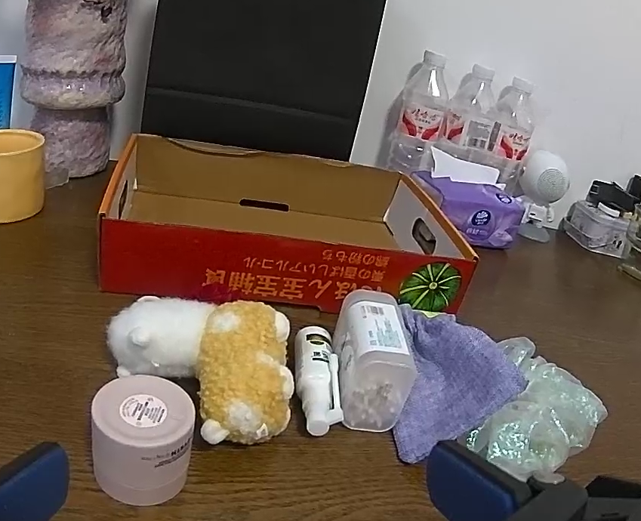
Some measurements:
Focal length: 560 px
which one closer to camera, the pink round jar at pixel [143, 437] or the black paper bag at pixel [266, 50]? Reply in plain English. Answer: The pink round jar sits closer.
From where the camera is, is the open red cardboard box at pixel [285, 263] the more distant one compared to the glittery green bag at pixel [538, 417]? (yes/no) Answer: yes
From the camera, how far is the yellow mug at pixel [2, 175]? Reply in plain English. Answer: Close to 49.2 centimeters.
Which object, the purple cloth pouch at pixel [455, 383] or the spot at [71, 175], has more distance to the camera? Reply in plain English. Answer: The spot at [71, 175].
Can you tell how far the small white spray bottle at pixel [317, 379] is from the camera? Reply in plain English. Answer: The camera is 37.1 centimeters from the small white spray bottle at pixel [317, 379].
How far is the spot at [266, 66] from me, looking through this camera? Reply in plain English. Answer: 62.1 centimeters.
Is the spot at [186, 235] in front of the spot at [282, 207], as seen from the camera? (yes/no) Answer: yes
